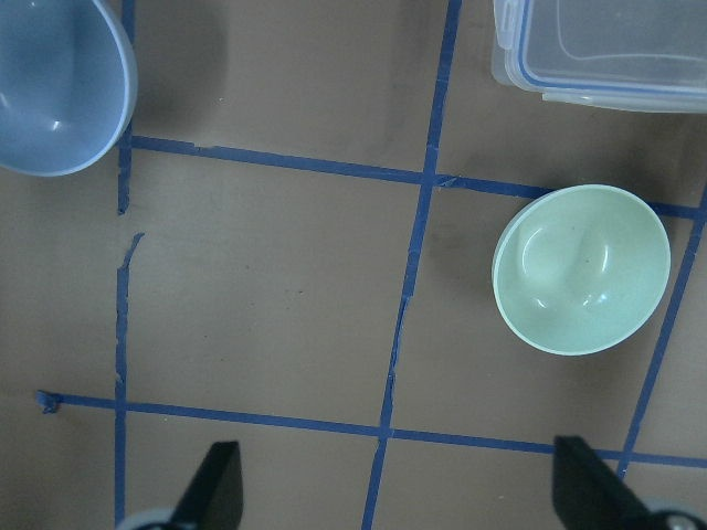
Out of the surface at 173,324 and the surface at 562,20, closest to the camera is the surface at 562,20.
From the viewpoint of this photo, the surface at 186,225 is forty-three centimetres away.
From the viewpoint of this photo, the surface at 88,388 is forty-seven centimetres away.
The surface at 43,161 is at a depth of thirty-seven centimetres.
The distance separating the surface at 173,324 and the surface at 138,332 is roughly three centimetres.
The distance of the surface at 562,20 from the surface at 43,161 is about thirty-seven centimetres.
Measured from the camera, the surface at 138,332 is forty-six centimetres away.
